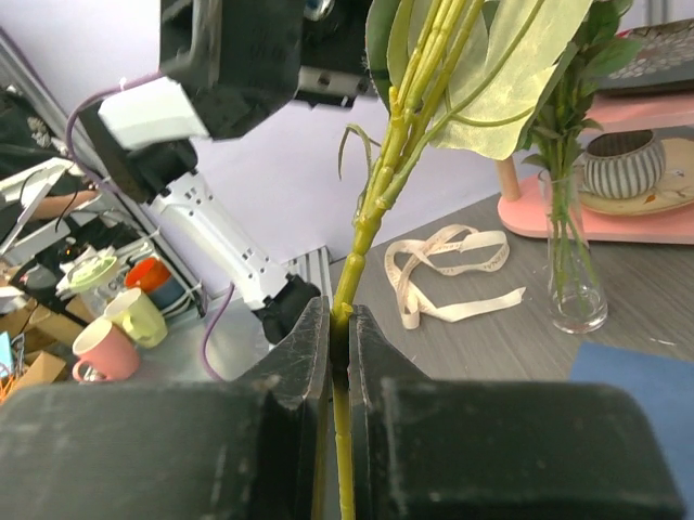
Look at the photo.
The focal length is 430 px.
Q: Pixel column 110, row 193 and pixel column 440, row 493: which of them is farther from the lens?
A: Pixel column 110, row 193.
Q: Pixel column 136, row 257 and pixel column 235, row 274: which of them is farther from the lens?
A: Pixel column 136, row 257.
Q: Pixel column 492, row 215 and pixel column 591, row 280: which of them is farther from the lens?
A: Pixel column 492, row 215.
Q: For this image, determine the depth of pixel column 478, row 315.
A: 60.4 centimeters.
